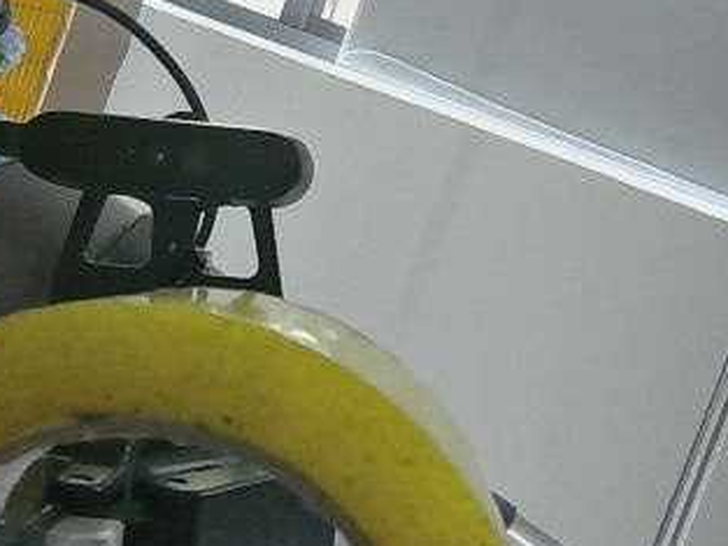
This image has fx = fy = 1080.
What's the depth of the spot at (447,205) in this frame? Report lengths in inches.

66.0 in

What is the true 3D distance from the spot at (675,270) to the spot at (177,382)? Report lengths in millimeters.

1580 mm

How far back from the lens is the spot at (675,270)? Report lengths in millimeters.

1675 mm

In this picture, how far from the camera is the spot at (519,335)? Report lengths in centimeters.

169.5 cm

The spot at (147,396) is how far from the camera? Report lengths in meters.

0.180 m

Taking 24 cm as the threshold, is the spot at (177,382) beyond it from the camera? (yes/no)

no

